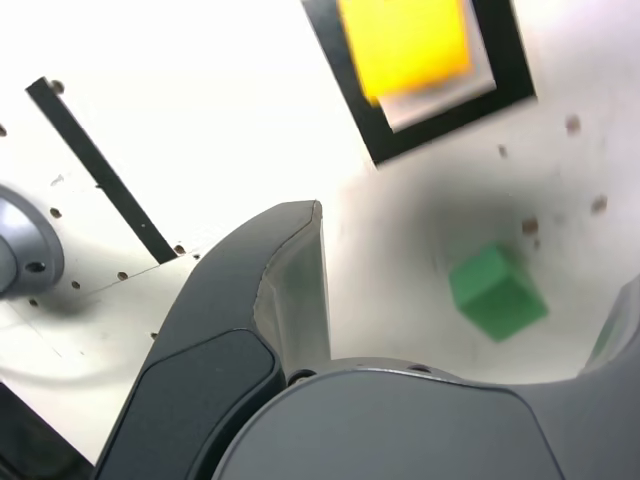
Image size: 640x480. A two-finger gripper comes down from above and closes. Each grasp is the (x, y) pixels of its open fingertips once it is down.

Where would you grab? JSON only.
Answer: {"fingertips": [[445, 318], [543, 239]]}

